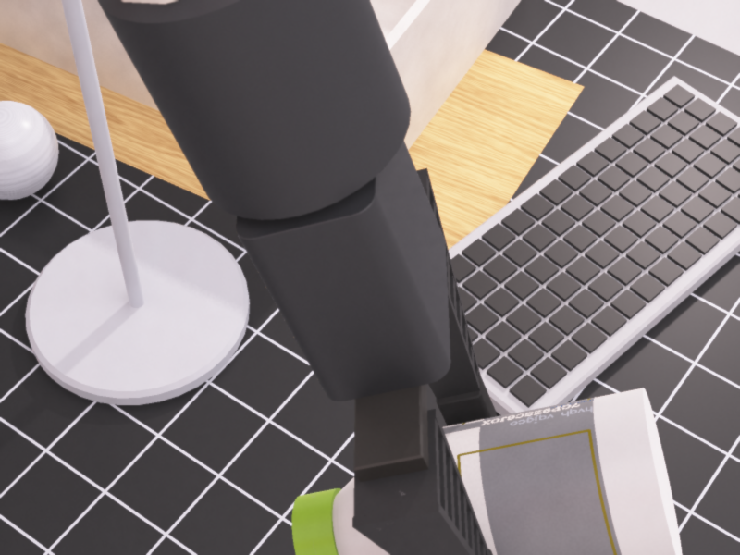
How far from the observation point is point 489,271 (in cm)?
90.5

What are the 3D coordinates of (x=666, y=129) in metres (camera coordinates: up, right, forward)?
(0.104, 0.209, 0.983)

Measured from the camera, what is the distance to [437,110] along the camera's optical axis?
3.338ft

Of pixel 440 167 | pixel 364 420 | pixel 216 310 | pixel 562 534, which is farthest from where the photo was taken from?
pixel 440 167

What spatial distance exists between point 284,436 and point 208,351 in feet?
0.24

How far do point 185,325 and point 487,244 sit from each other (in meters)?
0.20

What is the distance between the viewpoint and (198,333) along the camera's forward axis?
2.880 ft

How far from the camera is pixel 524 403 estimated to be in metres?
0.84

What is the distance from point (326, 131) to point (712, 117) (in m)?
0.74

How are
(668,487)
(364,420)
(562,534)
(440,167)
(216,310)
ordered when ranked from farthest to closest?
(440,167), (216,310), (668,487), (562,534), (364,420)

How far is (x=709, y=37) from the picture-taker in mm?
2036

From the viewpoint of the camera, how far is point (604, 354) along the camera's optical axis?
34.17 inches

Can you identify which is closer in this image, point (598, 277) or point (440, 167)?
point (598, 277)

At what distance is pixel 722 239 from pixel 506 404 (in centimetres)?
19.9

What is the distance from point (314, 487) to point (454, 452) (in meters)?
0.42

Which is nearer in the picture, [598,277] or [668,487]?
[668,487]

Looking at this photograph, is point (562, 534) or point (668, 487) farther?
point (668, 487)

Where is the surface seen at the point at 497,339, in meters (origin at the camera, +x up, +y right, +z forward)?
(-0.039, 0.079, 0.871)

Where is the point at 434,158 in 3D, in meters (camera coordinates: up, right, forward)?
(0.084, 0.045, 0.988)

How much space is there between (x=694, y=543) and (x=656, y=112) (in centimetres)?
33.0

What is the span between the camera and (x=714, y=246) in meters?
0.92

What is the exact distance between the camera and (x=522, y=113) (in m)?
1.02

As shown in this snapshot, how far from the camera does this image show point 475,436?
424 mm
